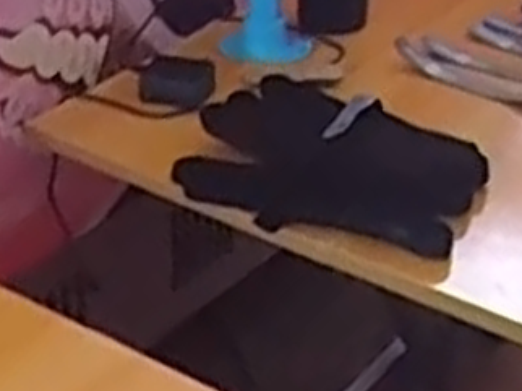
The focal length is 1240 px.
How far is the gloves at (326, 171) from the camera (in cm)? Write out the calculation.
Endpoints: (201, 110), (483, 191)
Actual span ≈ 22.4 cm
Span in the image = sqrt((483 - 201)^2 + (191 - 110)^2) = 293 px
Distance = focal length * actual span / span in the image = 1240 * 22.4 / 293 = 94.8 cm
